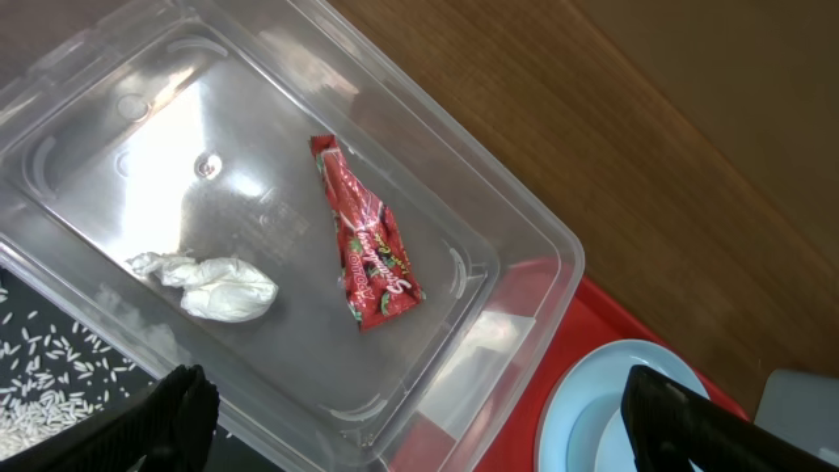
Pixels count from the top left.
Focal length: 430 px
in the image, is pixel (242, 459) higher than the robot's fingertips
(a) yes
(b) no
b
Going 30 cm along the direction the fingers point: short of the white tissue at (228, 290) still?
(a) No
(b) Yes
a
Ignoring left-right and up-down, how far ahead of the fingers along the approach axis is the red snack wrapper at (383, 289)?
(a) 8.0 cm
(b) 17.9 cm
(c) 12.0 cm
b
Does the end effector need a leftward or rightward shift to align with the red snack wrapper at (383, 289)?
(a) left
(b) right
a
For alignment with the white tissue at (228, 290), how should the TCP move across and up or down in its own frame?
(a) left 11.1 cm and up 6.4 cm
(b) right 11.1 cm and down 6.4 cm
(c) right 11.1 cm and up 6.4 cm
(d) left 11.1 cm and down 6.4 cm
d
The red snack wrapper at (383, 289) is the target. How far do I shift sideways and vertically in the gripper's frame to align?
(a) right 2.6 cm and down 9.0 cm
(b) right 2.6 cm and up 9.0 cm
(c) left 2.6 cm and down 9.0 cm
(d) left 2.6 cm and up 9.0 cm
c
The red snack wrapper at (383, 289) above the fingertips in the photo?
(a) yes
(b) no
a
